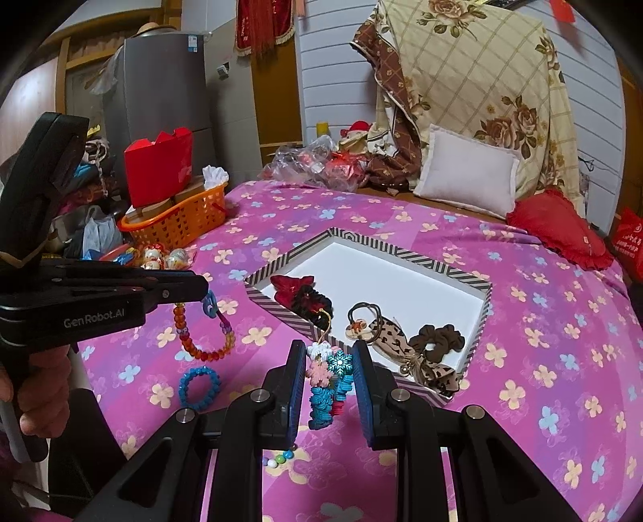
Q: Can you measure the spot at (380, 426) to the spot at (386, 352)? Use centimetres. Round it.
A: About 23 centimetres
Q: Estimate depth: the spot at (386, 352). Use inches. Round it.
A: About 11 inches
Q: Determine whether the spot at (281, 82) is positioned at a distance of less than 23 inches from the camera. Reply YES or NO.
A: NO
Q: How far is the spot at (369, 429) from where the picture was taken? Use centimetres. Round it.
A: About 7 centimetres
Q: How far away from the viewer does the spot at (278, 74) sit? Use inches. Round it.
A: About 40 inches
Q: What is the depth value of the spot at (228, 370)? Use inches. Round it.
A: About 11 inches
